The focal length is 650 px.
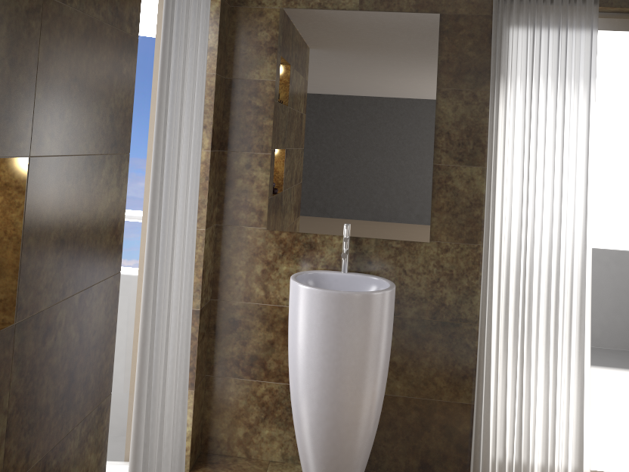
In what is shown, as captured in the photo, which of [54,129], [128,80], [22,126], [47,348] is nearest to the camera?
[22,126]

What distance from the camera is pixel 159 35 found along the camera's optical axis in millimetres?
2872

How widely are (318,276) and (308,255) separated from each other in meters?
0.12

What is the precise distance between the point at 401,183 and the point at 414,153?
15 centimetres

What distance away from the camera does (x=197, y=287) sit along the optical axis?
3.05 metres

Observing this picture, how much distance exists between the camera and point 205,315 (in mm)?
3177

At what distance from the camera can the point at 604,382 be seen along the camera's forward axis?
487 centimetres

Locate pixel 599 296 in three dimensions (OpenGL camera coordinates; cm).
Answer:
(232, -46, -564)

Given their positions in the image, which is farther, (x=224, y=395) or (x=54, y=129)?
(x=224, y=395)

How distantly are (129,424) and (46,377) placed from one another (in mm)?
1576

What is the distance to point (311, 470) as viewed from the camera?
2966 millimetres

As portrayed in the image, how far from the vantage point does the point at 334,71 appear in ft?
10.0

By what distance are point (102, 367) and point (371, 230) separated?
1510 mm

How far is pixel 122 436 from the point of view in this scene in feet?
10.2

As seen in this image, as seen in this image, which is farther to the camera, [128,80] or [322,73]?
[322,73]

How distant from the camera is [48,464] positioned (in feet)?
5.61

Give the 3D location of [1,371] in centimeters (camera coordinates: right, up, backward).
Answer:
(-65, -27, -142)

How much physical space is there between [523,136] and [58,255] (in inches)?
84.7

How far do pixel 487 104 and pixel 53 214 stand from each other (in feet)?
6.97

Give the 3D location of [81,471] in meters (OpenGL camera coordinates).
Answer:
(-0.63, -0.62, -1.92)

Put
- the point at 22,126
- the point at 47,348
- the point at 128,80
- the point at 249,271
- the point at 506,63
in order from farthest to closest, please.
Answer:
the point at 249,271, the point at 506,63, the point at 128,80, the point at 47,348, the point at 22,126

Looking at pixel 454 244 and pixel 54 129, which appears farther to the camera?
pixel 454 244

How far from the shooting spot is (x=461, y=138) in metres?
3.05
